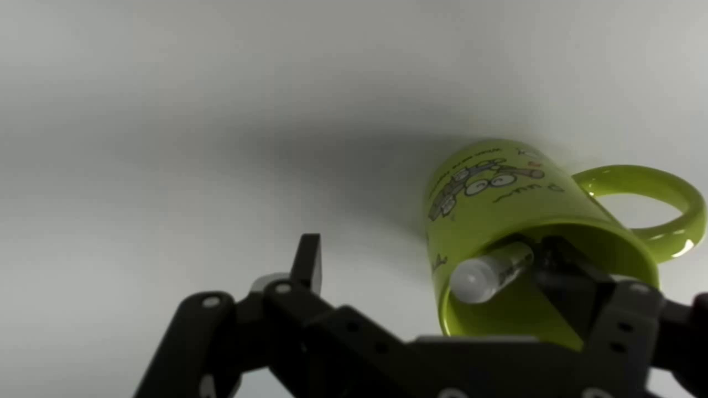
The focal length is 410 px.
Determine whether the white marker at (487, 277) is positioned at a distance of less than 6 centimeters from the camera.
=> no
Determine whether pixel (594, 137) is positioned at a distance of less than 9 centimeters from the camera.
=> no
Determine whether pixel (1, 146) is positioned at a distance of less than 11 centimeters from the camera.
=> no
Determine whether pixel (213, 242) is positioned at a distance of less than 46 centimeters from the camera.
=> yes
Determine whether pixel (406, 299) is positioned at a distance of less than 20 centimeters from the camera.
=> no
Determine whether pixel (547, 287) is positioned at a distance of less than 34 centimeters from the camera.
=> yes
Could you work out the distance between pixel (186, 70) and the white marker at (487, 277)? Measure in cm.
=> 18.7 centimeters
